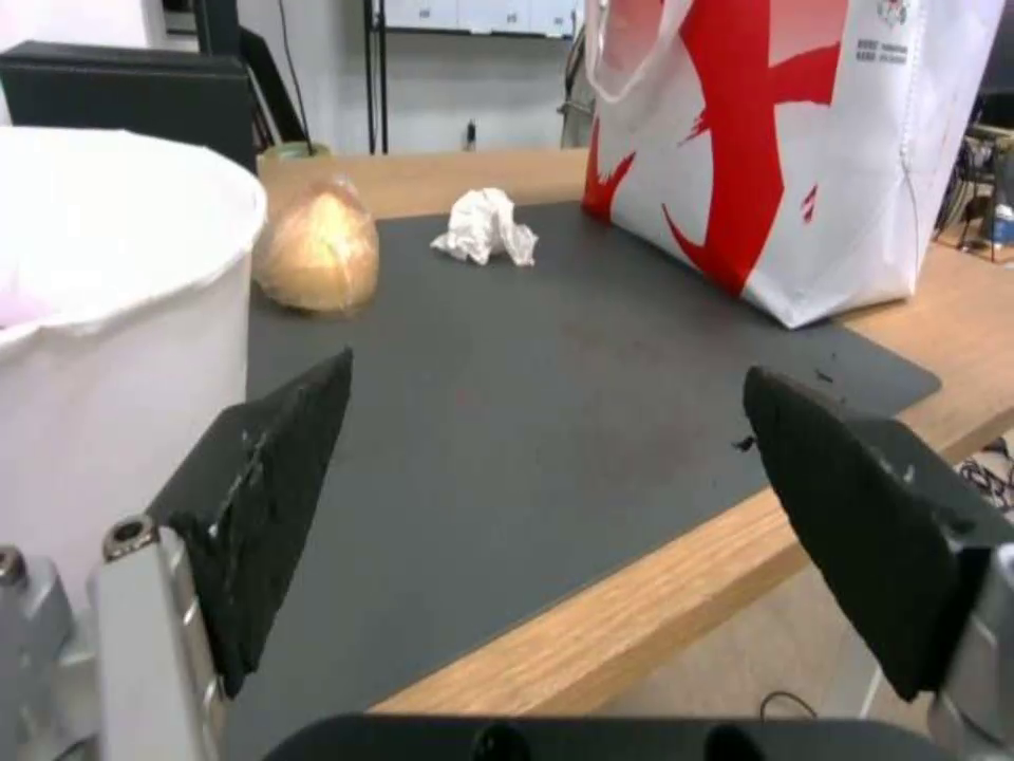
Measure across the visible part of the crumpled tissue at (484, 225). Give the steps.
Physical span: about 8.0 cm
Edge pixels: (447, 220), (535, 233)
Apparent span = sqrt((535 - 447)^2 + (233 - 220)^2) = 89 px
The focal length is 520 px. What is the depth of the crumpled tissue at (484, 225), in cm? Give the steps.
Depth = focal length * physical span / apparent span = 520 * 8.0 / 89 = 46.7 cm
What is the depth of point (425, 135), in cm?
302.5
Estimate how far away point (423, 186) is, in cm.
63.2
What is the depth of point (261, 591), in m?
0.088
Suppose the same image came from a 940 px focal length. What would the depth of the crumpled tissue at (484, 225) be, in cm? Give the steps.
Depth = focal length * physical span / apparent span = 940 * 8.0 / 89 = 84.5 cm
